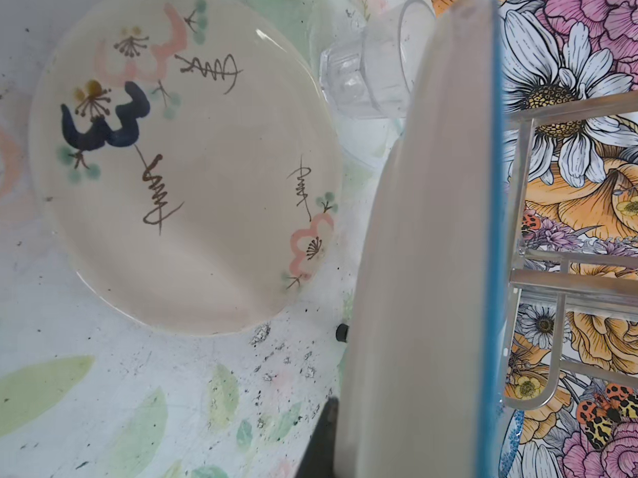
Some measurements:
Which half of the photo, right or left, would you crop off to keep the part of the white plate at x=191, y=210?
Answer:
Right.
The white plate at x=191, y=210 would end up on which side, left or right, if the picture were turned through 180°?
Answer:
Right.
